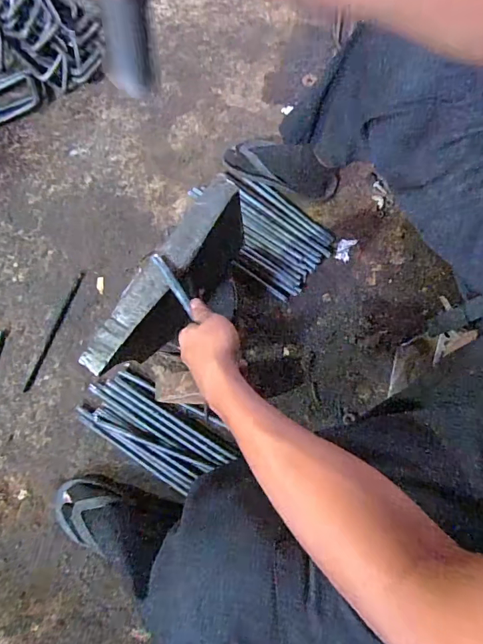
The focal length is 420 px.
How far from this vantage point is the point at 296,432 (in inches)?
13.42

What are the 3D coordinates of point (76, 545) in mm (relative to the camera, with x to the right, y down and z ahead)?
(-301, 409, 774)

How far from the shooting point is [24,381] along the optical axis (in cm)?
87.4

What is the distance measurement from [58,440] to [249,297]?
0.477 m

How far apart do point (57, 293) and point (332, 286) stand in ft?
1.990

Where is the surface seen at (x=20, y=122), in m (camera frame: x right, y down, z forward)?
(-0.578, -0.523, 1.107)

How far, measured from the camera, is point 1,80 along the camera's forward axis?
114.9 centimetres

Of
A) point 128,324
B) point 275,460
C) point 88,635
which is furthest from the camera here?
point 88,635

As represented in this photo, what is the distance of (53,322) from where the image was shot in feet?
3.020

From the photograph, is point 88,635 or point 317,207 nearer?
point 88,635

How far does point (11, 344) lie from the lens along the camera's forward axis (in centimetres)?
90.5

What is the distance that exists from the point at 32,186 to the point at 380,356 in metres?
0.911

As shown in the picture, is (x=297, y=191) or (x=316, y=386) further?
(x=297, y=191)

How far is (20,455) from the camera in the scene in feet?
2.728

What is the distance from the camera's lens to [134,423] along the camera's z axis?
818 mm

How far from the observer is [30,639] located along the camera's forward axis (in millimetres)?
732

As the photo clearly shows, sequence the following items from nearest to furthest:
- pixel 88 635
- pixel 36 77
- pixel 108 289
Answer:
pixel 88 635
pixel 108 289
pixel 36 77

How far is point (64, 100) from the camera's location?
1.121 meters

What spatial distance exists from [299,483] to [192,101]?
41.82 inches

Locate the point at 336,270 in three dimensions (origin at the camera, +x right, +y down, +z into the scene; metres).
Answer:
(0.208, -0.113, 0.928)

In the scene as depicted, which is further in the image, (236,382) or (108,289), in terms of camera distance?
(108,289)

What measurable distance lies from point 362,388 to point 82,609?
25.42 inches

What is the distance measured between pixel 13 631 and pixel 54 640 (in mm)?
80
